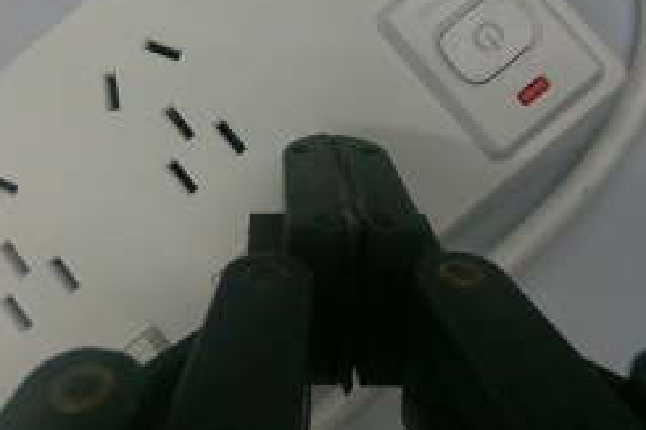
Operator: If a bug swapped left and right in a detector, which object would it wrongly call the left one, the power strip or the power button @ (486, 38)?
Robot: the power button
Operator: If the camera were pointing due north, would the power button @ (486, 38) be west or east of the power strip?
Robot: east
